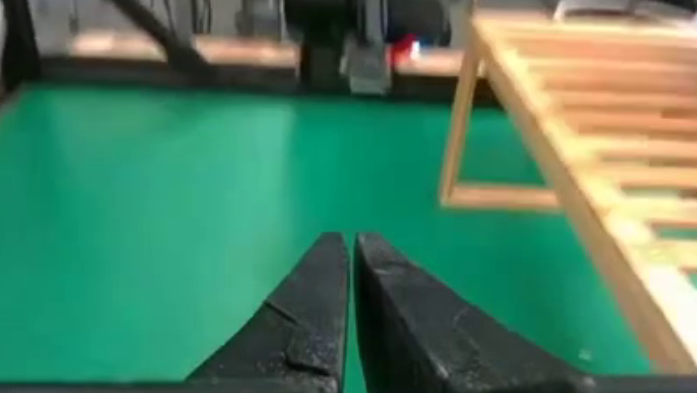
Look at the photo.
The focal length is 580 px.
Q1. What's the depth of pixel (372,344) in this frame?
A1. 3.6 inches

Q2. how much further is pixel (400,71) than pixel (15,312) from the cam
A2. 13.8 inches

Q3. i need the depth for pixel (71,227)
A3. 18.6 inches

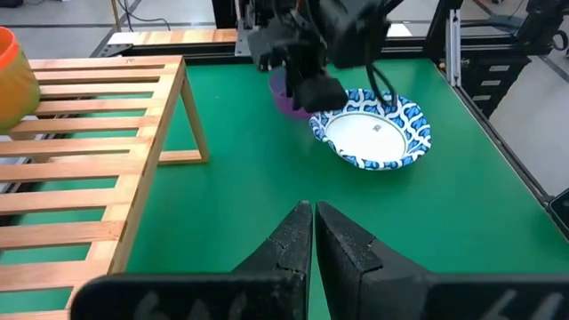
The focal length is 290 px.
Q4. What's the depth of pixel (252,304) in this frame?
A4. 1.4 inches

Q5. how much further is pixel (220,124) than pixel (144,219) from the cam
A5. 4.8 inches

Q6. i need the depth for pixel (235,233)
A6. 14.5 inches

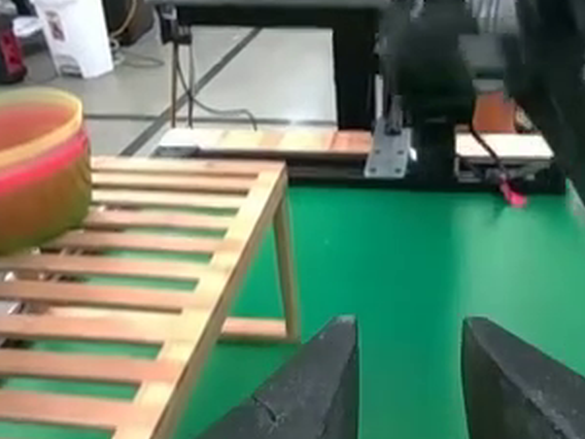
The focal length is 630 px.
Q7. What's the depth of pixel (41,35) in this frame?
A7. 157.5 inches

Q8. how much further is pixel (284,241) than pixel (189,253) from the cam
A8. 4.7 inches

Q9. i need the depth for pixel (35,101)
A9. 17.6 inches

